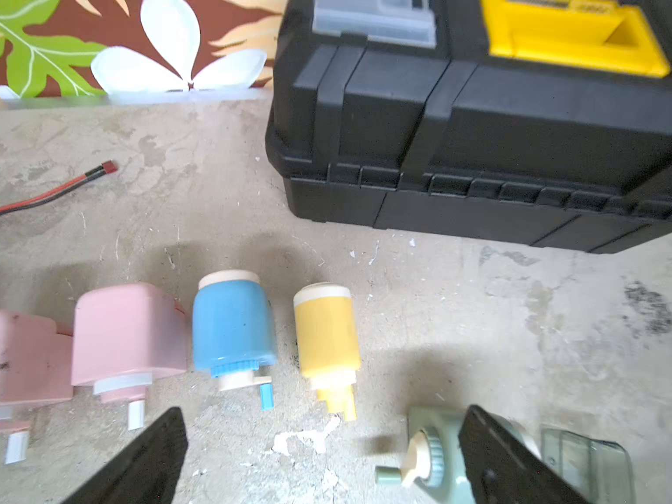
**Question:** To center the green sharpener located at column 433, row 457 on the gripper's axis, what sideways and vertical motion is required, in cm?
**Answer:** right 7.1 centimetres and down 11.2 centimetres

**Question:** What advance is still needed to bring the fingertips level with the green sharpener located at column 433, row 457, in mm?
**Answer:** 56 millimetres

